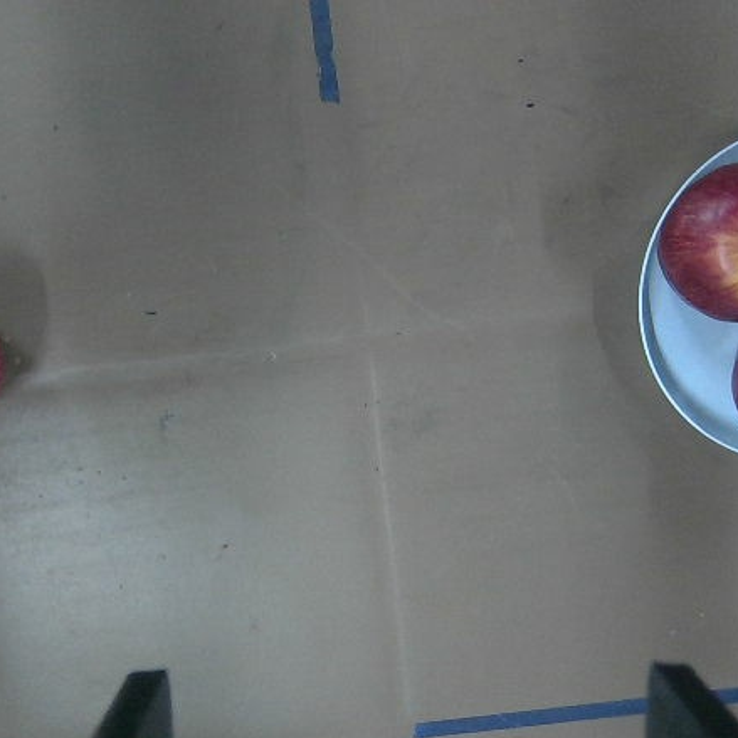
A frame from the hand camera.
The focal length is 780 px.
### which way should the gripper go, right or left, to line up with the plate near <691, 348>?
right

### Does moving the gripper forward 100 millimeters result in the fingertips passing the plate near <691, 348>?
No.

